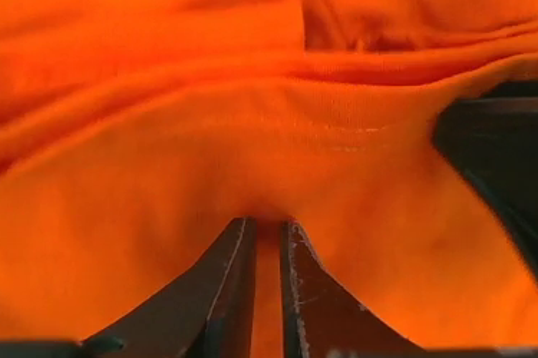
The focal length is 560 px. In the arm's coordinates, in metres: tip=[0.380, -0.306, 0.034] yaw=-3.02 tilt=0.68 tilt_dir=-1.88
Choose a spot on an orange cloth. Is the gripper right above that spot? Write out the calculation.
Orange cloth: at (204, 9)
Going straight down, the gripper lands at: (266, 231)
Offset right in the image ≈ -0.014 m
Offset up in the image ≈ 0.057 m
Image right, in the arm's axes = (cos(yaw), sin(yaw)) = (cos(-3.02), sin(-3.02)) = (-0.993, -0.121)
Image up, in the arm's axes = (-sin(yaw), cos(yaw)) = (0.121, -0.993)
Move = offset right × image right + offset up × image up = -0.014 × (-0.993, -0.121) + 0.057 × (0.121, -0.993) = (0.021, -0.055) m
Goal = tip + move = (0.380, -0.306) + (0.021, -0.055) = (0.401, -0.361) m
Length of the move = √(0.021² + (-0.055)²) = 0.059 m
Lined up (within 0.02 m)? 0.059 ≥ 0.02, so no
